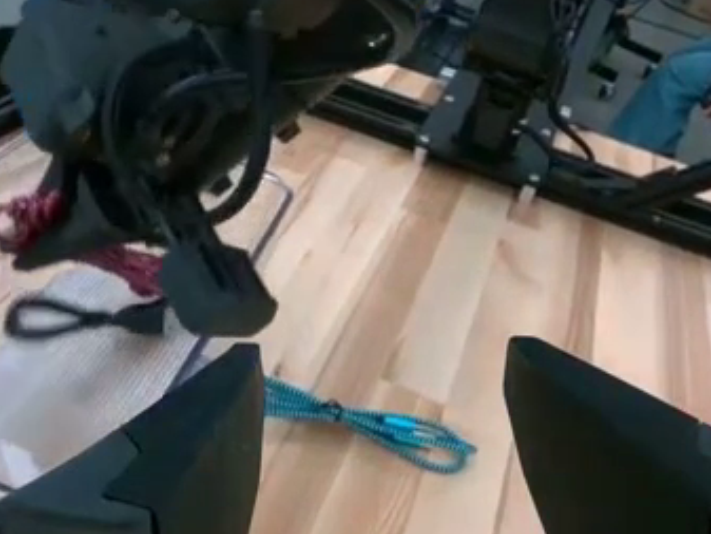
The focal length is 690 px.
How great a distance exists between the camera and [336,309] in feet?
1.57

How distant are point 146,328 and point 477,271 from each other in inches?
10.37

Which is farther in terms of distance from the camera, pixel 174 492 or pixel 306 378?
pixel 306 378

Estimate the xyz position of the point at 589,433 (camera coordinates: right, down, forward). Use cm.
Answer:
(2.7, 1.9, 8.0)

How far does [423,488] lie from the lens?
38.3 cm

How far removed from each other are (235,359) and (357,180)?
0.53 metres

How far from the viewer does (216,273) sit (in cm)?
26.5

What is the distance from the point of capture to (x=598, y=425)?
78 mm

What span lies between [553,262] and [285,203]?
0.23 m

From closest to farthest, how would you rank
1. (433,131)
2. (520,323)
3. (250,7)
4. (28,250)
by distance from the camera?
(250,7)
(28,250)
(520,323)
(433,131)

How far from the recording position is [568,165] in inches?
26.54

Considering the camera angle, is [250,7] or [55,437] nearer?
[250,7]

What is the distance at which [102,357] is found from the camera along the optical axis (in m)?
0.40

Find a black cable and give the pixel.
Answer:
[83, 319]

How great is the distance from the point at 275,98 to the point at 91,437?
8.30 inches

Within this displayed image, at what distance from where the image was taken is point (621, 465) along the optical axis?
0.243 ft

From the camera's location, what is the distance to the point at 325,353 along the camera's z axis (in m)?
0.44

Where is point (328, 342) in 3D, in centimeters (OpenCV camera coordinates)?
(-1.9, 5.0, 45.2)
